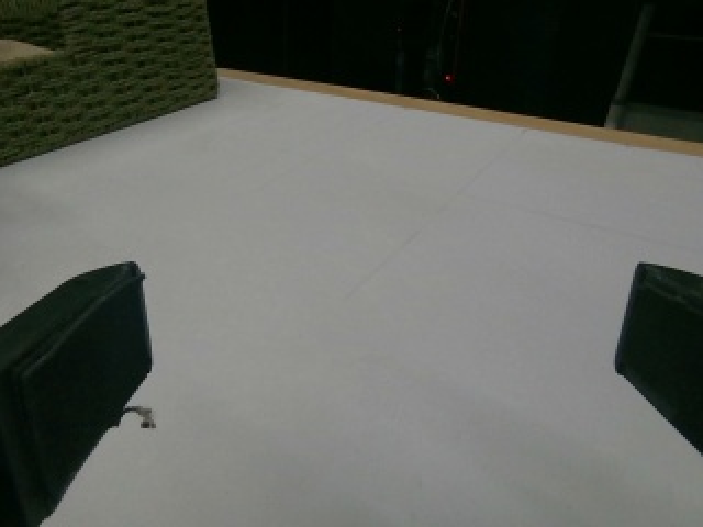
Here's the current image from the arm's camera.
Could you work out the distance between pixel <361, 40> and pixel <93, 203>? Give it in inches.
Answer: 54 in
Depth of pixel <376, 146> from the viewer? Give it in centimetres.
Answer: 39 cm
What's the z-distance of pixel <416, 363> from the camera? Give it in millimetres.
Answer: 197 mm
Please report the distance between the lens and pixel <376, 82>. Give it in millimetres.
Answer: 1623 mm
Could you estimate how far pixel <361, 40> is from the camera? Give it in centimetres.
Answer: 150 cm
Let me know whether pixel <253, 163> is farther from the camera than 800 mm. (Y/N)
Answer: N
